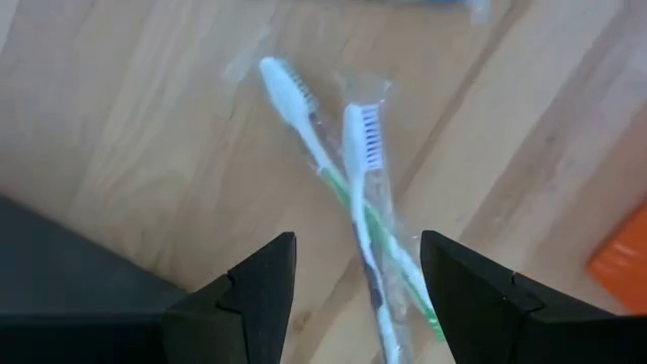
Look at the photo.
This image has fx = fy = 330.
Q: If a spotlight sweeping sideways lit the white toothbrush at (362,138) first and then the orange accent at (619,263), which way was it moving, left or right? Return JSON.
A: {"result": "right"}
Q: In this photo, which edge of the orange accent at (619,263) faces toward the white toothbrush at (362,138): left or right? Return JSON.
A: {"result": "left"}
